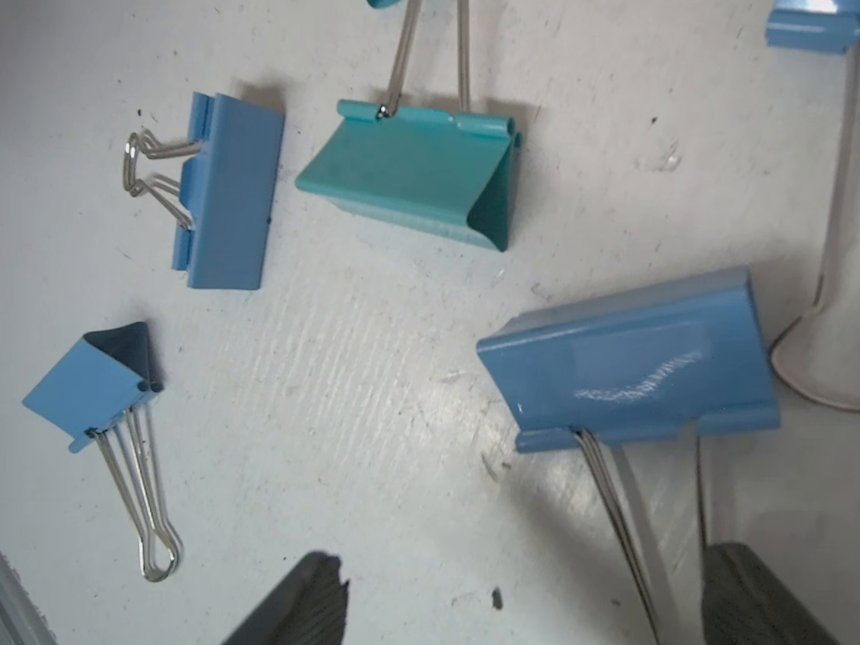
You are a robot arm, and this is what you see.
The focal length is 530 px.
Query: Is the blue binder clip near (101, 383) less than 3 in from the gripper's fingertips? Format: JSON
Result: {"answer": false}
